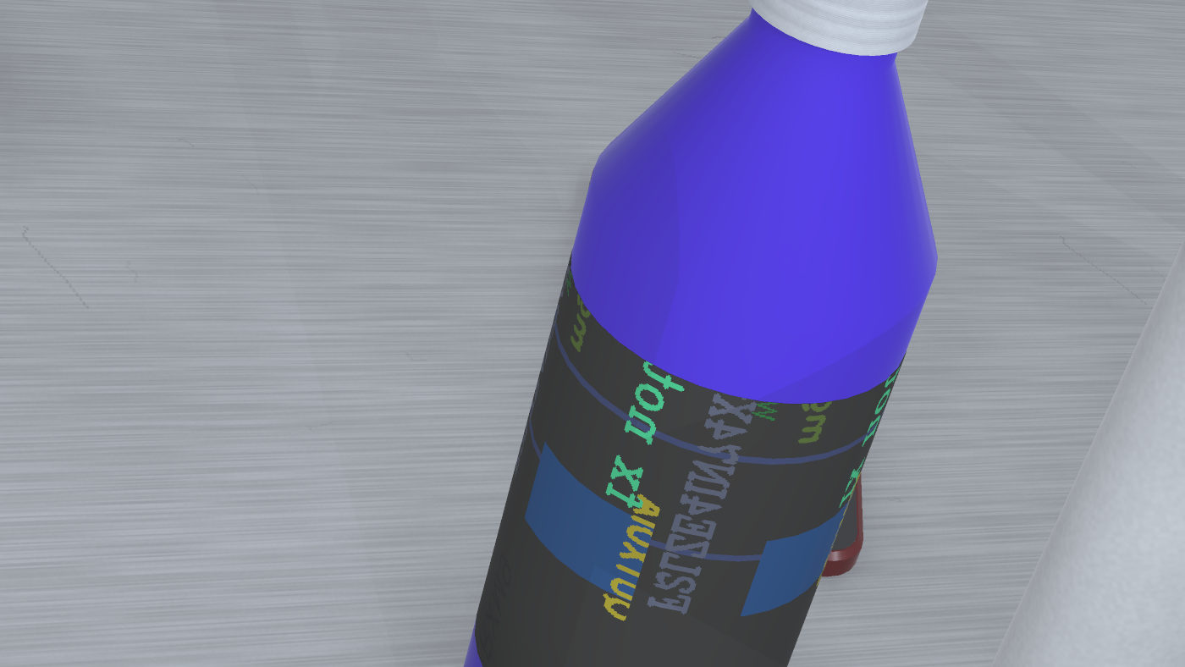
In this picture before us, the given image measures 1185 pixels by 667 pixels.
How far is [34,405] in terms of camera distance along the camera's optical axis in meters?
0.51

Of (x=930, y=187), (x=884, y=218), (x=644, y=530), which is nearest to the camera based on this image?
(x=884, y=218)

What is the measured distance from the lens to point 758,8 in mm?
369

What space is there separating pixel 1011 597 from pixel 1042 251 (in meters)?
0.17

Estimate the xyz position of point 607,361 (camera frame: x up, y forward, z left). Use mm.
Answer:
(-5, 394, -3)

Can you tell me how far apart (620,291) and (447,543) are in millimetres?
133

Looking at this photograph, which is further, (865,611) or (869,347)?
(865,611)

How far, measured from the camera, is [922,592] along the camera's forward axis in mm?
525

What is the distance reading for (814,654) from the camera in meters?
0.50

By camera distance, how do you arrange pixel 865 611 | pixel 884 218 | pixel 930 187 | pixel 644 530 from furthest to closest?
pixel 930 187 > pixel 865 611 > pixel 644 530 > pixel 884 218

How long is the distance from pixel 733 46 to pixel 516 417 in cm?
18.5

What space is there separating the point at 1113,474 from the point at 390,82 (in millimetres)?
467

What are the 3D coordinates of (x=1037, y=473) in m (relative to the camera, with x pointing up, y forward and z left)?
(-0.036, 0.574, -0.115)

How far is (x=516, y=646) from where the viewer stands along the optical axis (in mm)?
437

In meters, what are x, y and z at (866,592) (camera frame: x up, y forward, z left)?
(-0.061, 0.521, -0.064)

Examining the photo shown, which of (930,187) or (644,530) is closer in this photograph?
(644,530)

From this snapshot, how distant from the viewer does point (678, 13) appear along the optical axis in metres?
0.74

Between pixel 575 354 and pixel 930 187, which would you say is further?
pixel 930 187

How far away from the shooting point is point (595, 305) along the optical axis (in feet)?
1.29

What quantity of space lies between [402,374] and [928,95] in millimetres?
259

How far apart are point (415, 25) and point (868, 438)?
0.32m

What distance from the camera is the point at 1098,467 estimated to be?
0.719ft

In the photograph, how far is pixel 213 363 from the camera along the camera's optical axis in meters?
0.54
